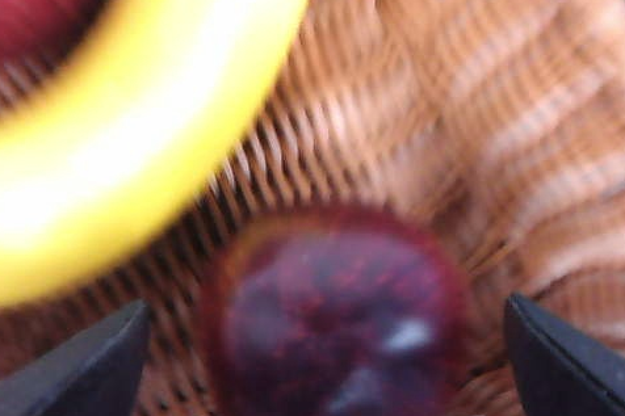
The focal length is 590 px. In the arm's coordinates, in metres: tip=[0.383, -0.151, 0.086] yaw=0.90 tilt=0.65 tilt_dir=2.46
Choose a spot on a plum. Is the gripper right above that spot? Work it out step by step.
Plum: at (332, 340)
Spot straight below the gripper: (333, 314)
Gap right in the image ≈ 0.000 m
Gap up in the image ≈ -0.005 m
Image right, in the arm's axes = (cos(yaw), sin(yaw)) = (cos(0.90), sin(0.90)) = (0.622, 0.783)
Image up, in the arm's axes = (-sin(yaw), cos(yaw)) = (-0.783, 0.622)
Move = gap right * image right + gap up * image up = 0.000 * (0.622, 0.783) + (-0.005) * (-0.783, 0.622) = (0.004, -0.003) m
Target = tip + move = (0.383, -0.151) + (0.004, -0.003) = (0.387, -0.154) m
Length of the move = sqrt(0.004^2 + (-0.003)^2) = 0.005 m
Lined up (within 0.02 m)? 0.005 < 0.02, so yes
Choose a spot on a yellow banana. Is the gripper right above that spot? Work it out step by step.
Yellow banana: at (121, 118)
Spot straight below the gripper: (333, 314)
Gap right in the image ≈ -0.048 m
Gap up in the image ≈ 0.044 m
Image right, in the arm's axes = (cos(yaw), sin(yaw)) = (cos(0.90), sin(0.90)) = (0.622, 0.783)
Image up, in the arm's axes = (-sin(yaw), cos(yaw)) = (-0.783, 0.622)
Move = gap right * image right + gap up * image up = -0.048 * (0.622, 0.783) + 0.044 * (-0.783, 0.622) = (-0.064, -0.010) m
Target = tip + move = (0.383, -0.151) + (-0.064, -0.010) = (0.319, -0.161) m
Length of the move = sqrt((-0.064)^2 + (-0.010)^2) = 0.065 m
Lined up (within 0.02 m)? 0.065 >= 0.02, so no
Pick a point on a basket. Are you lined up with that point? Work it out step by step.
Basket: at (529, 118)
Spot straight below the gripper: (333, 314)
Gap right in the image ≈ 0.051 m
Gap up in the image ≈ 0.051 m
Image right, in the arm's axes = (cos(yaw), sin(yaw)) = (cos(0.90), sin(0.90)) = (0.622, 0.783)
Image up, in the arm's axes = (-sin(yaw), cos(yaw)) = (-0.783, 0.622)
Move = gap right * image right + gap up * image up = 0.051 * (0.622, 0.783) + 0.051 * (-0.783, 0.622) = (-0.008, 0.072) m
Target = tip + move = (0.383, -0.151) + (-0.008, 0.072) = (0.375, -0.079) m
Length of the move = sqrt((-0.008)^2 + 0.072^2) = 0.072 m
Lined up (within 0.02 m)? 0.072 >= 0.02, so no
